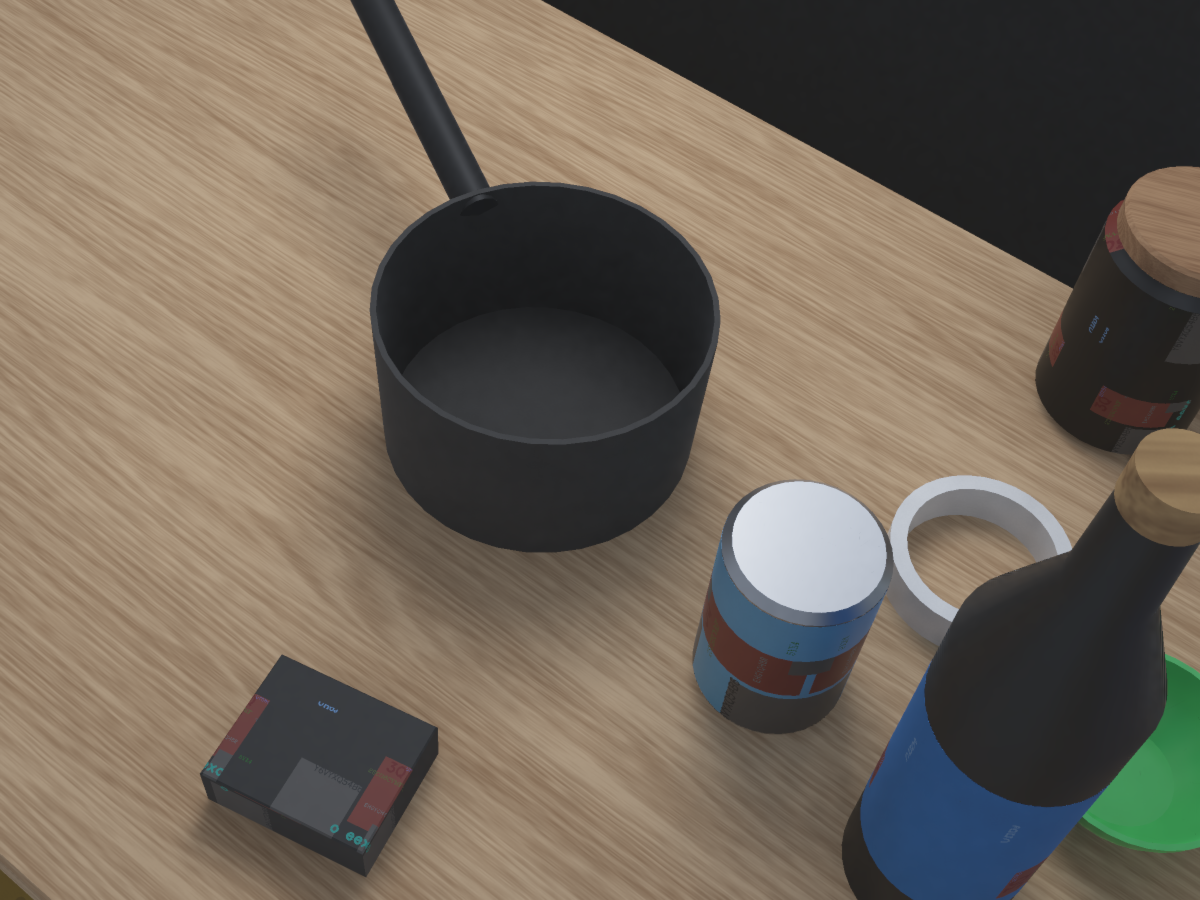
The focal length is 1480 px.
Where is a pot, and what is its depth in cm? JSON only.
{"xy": [532, 342], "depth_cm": 82.3}
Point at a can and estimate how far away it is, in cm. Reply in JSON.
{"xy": [789, 604], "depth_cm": 61.1}
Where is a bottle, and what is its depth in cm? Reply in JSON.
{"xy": [1032, 699], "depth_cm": 48.6}
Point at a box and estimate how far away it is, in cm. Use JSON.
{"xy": [321, 764], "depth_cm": 64.1}
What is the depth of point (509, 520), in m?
0.72
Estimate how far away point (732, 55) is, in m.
1.25
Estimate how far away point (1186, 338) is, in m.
0.73
